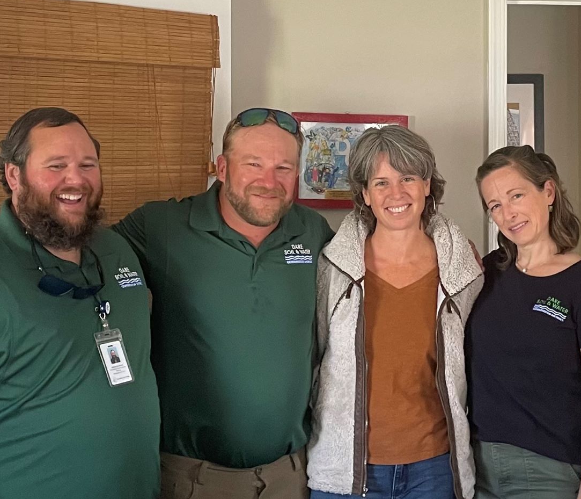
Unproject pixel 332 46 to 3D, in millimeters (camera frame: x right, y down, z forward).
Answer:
(171, -819, 2743)

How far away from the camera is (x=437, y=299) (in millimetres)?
2064

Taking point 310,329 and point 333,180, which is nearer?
point 310,329

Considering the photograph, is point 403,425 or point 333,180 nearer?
point 403,425

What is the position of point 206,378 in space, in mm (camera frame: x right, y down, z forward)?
(-247, 378, 1997)

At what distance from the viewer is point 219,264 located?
205cm

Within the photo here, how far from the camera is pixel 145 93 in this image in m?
2.50

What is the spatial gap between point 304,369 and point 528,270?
0.74 m

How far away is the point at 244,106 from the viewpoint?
2.68 meters

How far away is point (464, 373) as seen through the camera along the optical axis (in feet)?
6.78

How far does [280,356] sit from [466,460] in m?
0.63

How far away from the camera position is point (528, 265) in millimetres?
2078

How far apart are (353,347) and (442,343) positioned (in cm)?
27

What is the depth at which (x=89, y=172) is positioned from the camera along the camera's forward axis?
5.79 feet

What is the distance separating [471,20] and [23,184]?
6.49 ft

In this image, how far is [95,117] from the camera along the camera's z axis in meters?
2.43

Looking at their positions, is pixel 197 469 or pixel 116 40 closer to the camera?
pixel 197 469

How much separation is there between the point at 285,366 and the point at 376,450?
360 millimetres

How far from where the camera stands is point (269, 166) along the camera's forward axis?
6.85 ft

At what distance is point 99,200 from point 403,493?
1219 mm

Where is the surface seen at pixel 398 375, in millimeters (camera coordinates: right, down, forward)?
(319, 372, 2020)
